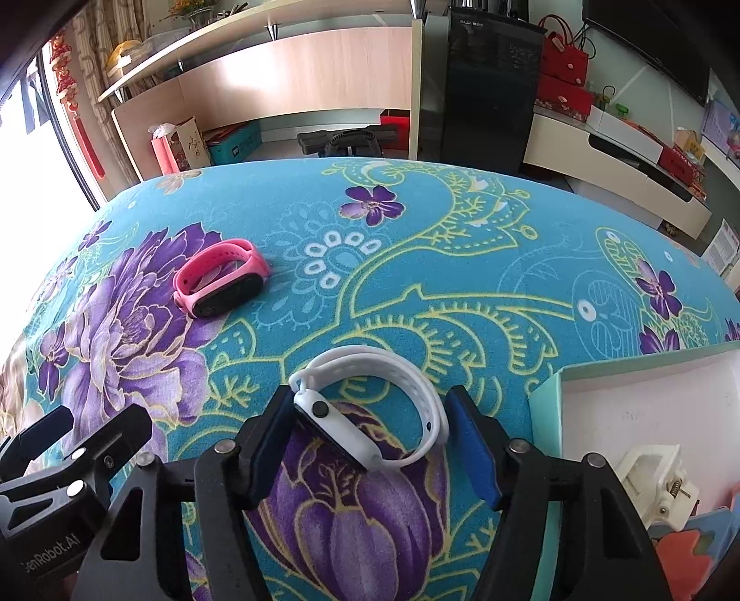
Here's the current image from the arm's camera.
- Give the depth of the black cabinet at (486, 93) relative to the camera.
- Somewhere near 68.1 centimeters.
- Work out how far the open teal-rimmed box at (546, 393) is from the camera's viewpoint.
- The camera is 9.5 centimeters from the open teal-rimmed box at (546, 393).
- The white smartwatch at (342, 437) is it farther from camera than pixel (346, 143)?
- No
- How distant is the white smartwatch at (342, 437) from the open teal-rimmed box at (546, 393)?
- About 8.1 centimeters.
